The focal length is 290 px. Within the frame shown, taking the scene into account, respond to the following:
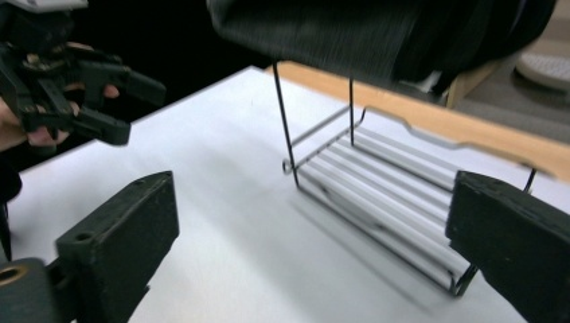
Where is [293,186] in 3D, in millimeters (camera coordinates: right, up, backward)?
(12, -32, -369)

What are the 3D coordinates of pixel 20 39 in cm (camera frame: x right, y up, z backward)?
(-22.1, 10.2, -24.3)

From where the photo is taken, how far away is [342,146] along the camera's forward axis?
0.413 meters

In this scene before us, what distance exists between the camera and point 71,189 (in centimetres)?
43.7

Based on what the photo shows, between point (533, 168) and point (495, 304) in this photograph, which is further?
point (533, 168)

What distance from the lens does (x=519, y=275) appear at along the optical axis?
0.070 meters

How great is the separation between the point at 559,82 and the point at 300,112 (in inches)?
60.84

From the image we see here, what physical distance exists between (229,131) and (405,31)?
1.348 feet

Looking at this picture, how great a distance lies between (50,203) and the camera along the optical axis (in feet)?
1.369

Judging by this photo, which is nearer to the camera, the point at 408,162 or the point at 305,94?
the point at 408,162

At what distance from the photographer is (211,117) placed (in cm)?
53.8

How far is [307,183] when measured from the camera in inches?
14.51

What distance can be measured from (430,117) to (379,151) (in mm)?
128

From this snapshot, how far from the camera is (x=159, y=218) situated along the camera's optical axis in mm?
79

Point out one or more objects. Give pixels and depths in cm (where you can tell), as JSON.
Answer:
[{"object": "cloth", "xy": [336, 26]}, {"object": "rack", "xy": [383, 195], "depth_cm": 33.4}]

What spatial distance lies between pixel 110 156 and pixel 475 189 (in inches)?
21.12

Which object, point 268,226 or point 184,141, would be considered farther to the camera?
point 184,141

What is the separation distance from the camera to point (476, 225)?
0.264 feet
